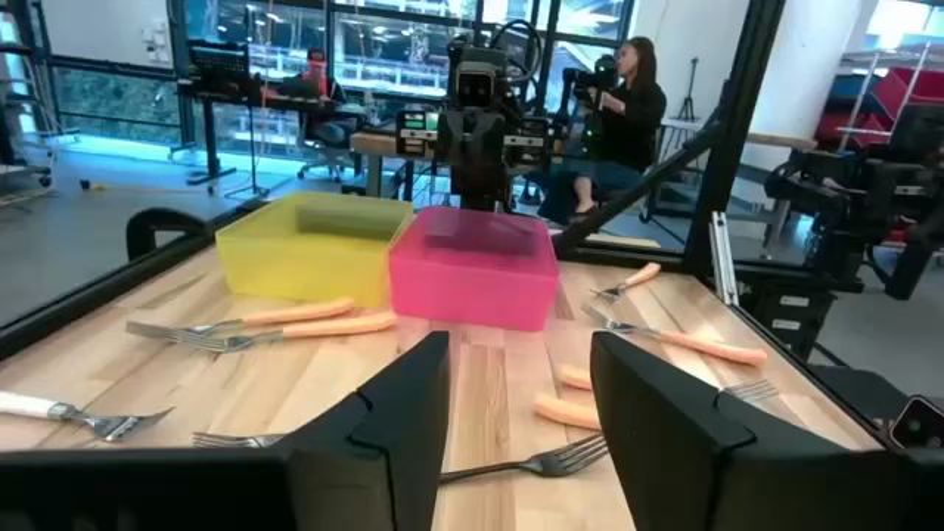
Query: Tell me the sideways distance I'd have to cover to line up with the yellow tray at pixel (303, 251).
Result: 19.6 centimeters to the left
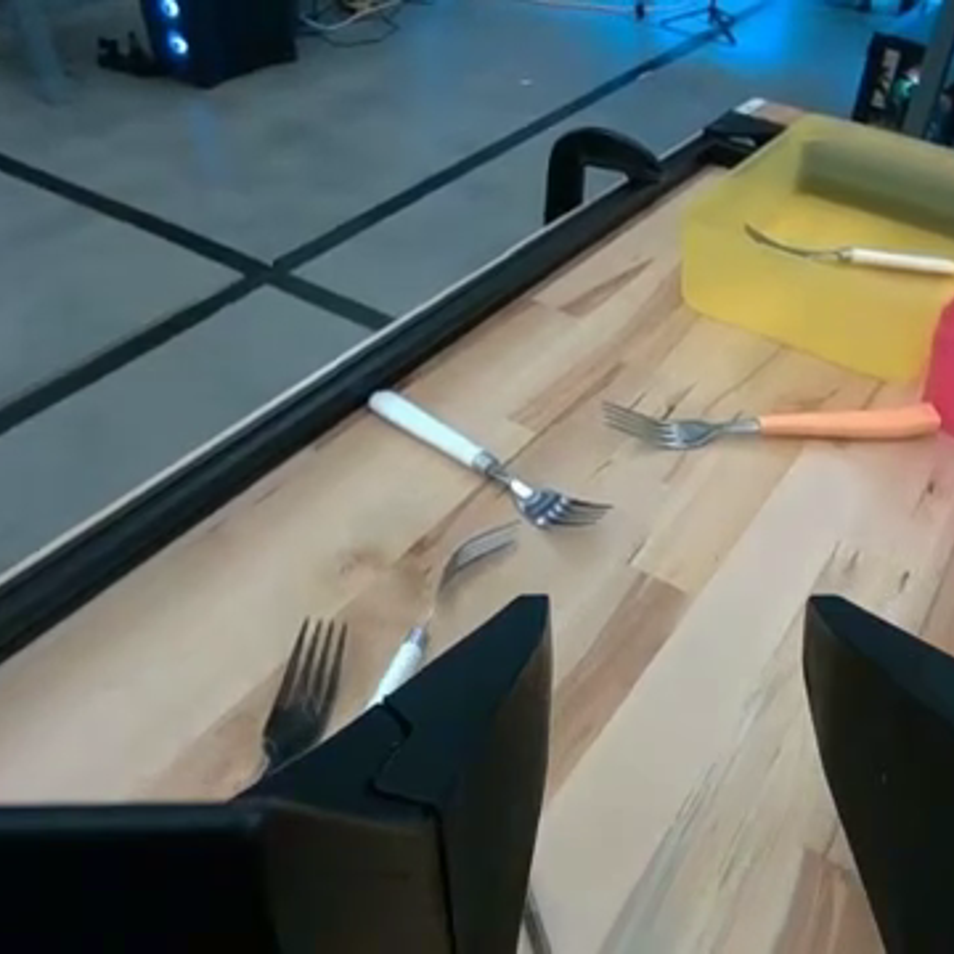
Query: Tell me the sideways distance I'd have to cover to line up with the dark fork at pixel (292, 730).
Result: 13.5 centimeters to the left
